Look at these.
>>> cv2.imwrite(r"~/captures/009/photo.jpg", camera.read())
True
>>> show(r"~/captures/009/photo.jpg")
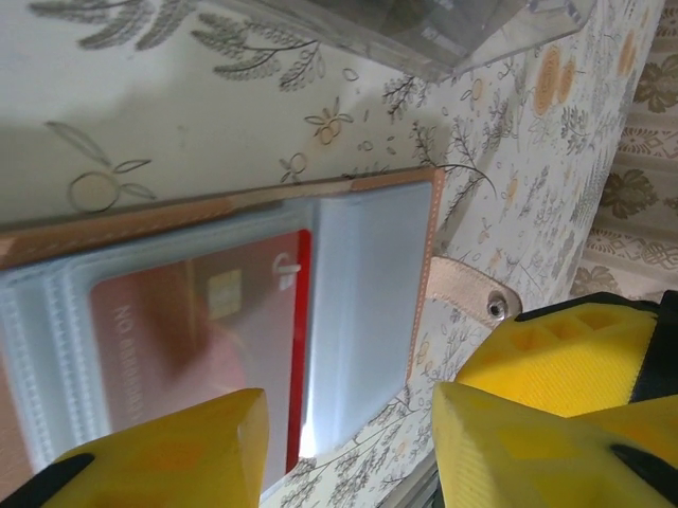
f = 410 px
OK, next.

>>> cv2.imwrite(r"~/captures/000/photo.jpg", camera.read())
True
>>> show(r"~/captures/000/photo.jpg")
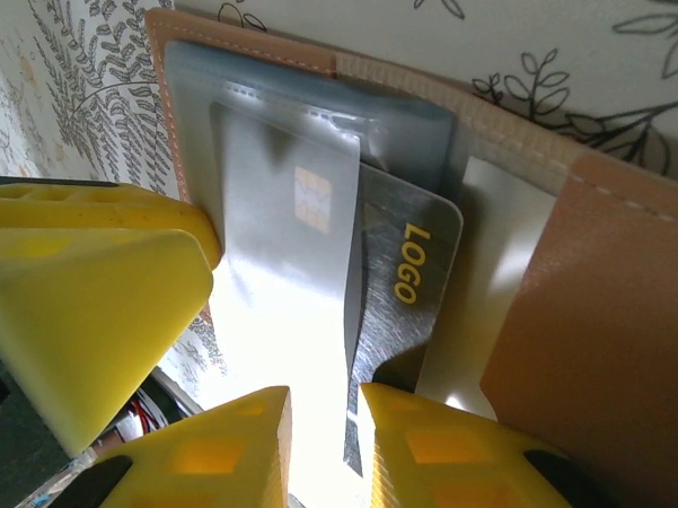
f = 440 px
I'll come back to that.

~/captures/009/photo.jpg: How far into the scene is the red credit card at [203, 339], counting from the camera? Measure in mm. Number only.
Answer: 93
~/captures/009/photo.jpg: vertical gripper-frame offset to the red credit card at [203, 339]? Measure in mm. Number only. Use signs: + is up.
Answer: +14
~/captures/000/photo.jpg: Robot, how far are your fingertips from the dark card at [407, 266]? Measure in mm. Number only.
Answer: 38
